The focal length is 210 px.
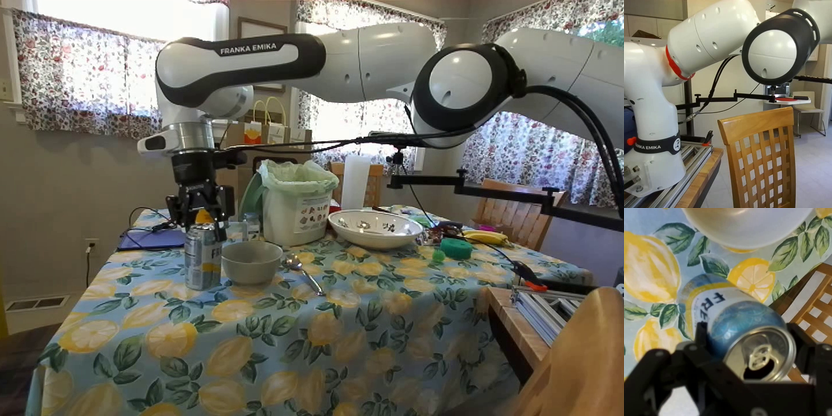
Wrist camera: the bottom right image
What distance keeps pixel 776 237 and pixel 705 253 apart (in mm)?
86

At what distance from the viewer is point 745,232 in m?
0.21

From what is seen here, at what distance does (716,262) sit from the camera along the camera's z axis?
26.3 cm

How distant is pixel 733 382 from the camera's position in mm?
90

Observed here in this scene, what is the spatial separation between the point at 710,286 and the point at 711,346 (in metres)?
0.08

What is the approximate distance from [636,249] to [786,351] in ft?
0.60

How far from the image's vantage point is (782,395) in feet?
0.30

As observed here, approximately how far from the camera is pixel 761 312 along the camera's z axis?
0.15 m

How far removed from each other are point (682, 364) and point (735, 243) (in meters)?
0.12

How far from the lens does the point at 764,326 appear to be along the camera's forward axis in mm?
140

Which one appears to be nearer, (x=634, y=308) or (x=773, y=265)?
(x=634, y=308)

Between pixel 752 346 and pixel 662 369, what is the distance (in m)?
0.06

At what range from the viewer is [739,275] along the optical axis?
0.28 metres

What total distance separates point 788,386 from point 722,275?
19.5cm

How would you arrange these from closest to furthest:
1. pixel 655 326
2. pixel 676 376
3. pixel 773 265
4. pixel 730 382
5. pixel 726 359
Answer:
pixel 730 382 < pixel 676 376 < pixel 726 359 < pixel 655 326 < pixel 773 265

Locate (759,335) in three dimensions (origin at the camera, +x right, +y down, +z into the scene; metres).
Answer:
(0.021, 0.015, 0.142)

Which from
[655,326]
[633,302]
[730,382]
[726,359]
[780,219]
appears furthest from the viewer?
[655,326]

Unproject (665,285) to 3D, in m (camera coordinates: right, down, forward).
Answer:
(-0.076, -0.032, 0.251)

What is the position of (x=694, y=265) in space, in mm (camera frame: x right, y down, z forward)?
(-41, -56, 255)

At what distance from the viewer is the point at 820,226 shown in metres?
0.30

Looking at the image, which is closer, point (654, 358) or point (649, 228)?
point (654, 358)

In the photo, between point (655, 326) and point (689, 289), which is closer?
point (689, 289)

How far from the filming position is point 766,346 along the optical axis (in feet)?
0.47
